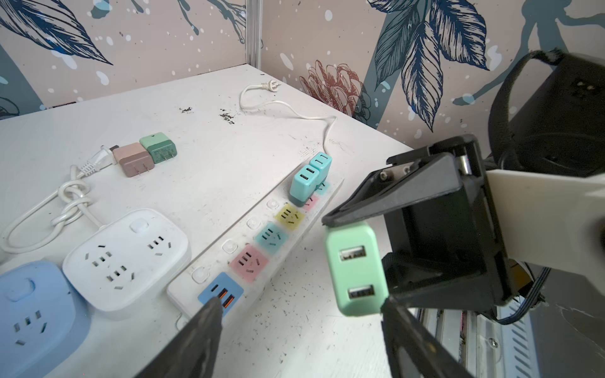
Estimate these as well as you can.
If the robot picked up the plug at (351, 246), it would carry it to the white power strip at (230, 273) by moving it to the left in the frame.
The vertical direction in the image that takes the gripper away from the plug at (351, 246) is down.
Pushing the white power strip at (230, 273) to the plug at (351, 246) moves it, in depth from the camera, closer
